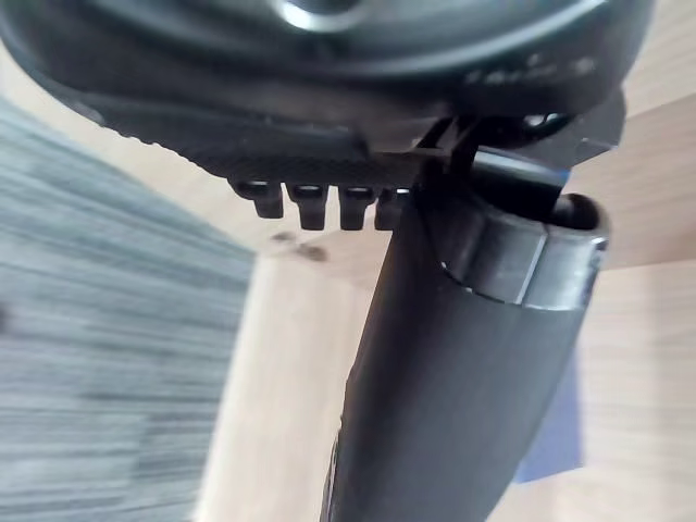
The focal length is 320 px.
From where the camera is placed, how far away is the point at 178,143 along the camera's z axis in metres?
0.060

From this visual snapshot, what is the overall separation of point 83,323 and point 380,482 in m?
0.605

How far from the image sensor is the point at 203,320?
609 millimetres

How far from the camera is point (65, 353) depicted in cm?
47.5

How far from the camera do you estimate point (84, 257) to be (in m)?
0.503

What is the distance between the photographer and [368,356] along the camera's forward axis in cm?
6.1

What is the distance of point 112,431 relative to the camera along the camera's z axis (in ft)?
1.640

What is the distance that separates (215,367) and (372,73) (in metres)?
0.662

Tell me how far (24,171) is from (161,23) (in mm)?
644

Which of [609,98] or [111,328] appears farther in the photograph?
[111,328]

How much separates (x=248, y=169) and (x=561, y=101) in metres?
0.066

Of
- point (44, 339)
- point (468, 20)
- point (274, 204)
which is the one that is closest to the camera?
point (468, 20)

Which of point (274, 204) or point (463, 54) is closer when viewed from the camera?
point (463, 54)

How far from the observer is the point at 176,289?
0.585 metres

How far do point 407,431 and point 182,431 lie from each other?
25.39 inches

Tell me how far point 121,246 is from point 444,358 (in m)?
0.640

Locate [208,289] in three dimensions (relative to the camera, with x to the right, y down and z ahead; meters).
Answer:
(-0.291, 0.022, 0.622)

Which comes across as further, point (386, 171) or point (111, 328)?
point (111, 328)

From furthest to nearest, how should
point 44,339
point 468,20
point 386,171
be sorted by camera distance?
point 44,339 → point 386,171 → point 468,20

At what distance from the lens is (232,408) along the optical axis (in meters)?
0.585

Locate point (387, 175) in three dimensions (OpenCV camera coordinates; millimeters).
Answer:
(7, -26, 82)

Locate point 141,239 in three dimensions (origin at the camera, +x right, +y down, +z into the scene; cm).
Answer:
(-37.5, -6.6, 55.8)

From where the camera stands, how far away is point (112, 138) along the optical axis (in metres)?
0.433
